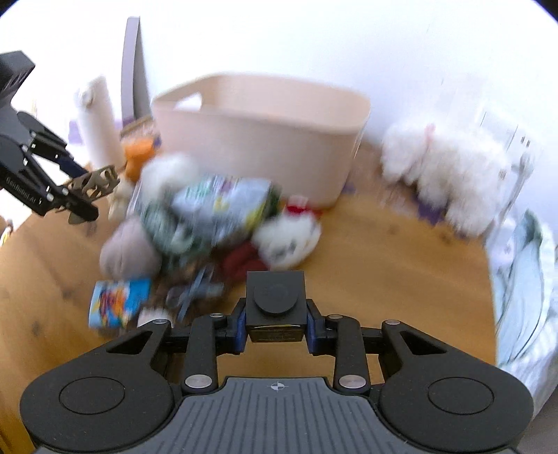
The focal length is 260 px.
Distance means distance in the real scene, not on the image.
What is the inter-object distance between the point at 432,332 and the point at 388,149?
0.288m

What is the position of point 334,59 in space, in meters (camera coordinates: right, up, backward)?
(0.115, 0.356, -0.390)

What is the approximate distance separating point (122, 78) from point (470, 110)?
80.6 cm

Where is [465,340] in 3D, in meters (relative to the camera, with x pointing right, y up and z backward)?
(0.209, -0.105, -0.208)

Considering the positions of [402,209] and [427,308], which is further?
[402,209]

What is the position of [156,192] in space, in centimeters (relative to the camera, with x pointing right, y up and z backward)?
(-11.3, 5.0, -22.5)

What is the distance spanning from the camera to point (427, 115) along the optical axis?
377mm

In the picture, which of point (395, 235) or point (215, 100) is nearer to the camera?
point (395, 235)

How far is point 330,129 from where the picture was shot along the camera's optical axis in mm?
234

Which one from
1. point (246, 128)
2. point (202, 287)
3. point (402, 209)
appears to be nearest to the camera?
point (202, 287)

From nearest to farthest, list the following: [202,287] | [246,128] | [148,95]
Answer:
[202,287], [246,128], [148,95]

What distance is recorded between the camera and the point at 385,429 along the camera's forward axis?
0.126 feet

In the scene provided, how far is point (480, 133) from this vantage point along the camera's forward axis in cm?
25.4

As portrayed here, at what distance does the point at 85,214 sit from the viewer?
233 millimetres

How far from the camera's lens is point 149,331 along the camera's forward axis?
0.080 m

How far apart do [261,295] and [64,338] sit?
0.241 metres

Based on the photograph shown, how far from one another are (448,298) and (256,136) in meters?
0.290

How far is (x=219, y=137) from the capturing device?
0.288 m

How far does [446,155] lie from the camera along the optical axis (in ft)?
0.960

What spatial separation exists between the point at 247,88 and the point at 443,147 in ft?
1.173

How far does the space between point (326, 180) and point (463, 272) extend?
0.219 meters

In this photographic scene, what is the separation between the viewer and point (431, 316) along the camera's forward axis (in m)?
0.229

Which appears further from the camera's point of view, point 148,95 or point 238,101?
point 148,95
